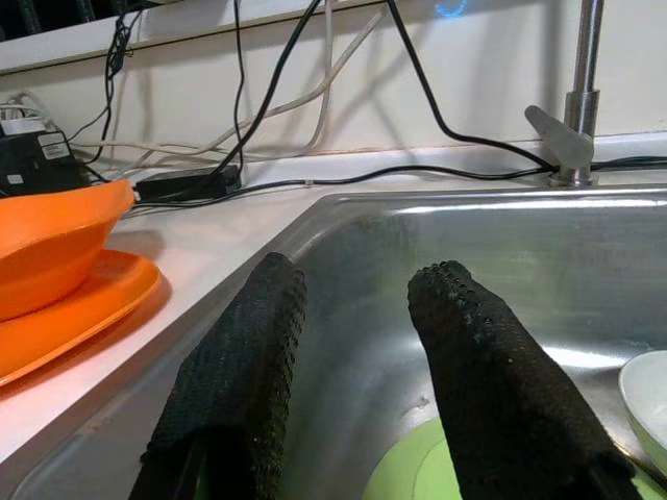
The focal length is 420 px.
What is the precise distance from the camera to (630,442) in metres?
0.340

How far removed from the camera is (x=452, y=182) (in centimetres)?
49.0

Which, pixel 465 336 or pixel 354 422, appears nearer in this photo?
pixel 465 336

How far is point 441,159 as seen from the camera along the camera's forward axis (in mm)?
509

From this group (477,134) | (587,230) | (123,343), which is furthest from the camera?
(477,134)

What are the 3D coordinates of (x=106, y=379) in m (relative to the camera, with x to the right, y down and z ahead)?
(-0.117, 0.069, 0.214)

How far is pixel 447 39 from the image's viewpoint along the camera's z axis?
1.517ft

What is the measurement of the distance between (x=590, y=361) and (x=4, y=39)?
0.962 meters

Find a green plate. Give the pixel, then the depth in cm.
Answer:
(408,474), 32.8 cm

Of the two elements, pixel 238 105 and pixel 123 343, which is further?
pixel 238 105

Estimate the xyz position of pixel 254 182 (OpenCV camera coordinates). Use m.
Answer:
(-0.112, -0.087, 0.587)

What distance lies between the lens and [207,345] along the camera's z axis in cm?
6.6

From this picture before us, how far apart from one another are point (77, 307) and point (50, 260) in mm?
42

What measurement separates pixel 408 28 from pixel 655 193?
0.302 metres

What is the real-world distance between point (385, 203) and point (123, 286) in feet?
0.861

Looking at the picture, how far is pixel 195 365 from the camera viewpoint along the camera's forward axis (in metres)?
0.063

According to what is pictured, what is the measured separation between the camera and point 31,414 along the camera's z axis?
19.6cm

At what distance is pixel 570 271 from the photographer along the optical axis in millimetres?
411
